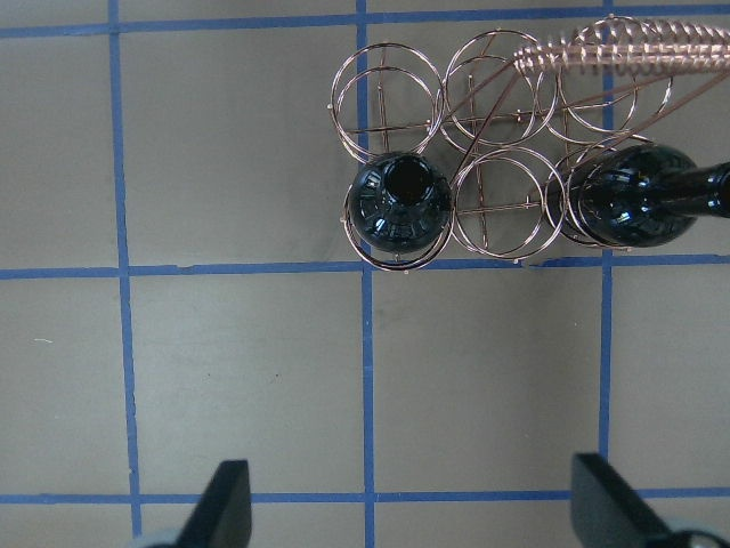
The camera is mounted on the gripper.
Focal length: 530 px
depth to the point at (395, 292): 529 mm
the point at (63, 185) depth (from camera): 528 mm
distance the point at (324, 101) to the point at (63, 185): 276 mm
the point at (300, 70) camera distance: 515 mm
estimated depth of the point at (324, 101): 517 mm
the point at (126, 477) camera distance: 550 mm
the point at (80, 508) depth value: 554 mm
